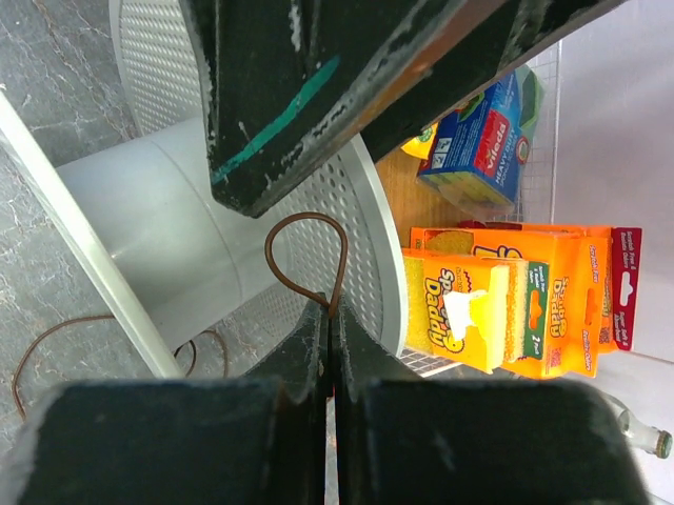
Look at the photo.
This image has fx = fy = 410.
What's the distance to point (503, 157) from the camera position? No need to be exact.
about 14 in
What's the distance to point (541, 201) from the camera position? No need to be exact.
about 16 in
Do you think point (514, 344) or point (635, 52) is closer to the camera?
point (514, 344)
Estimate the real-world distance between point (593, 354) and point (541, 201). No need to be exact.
about 7 in
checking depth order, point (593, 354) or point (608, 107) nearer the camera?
point (593, 354)
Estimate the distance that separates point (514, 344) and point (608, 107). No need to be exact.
about 13 in
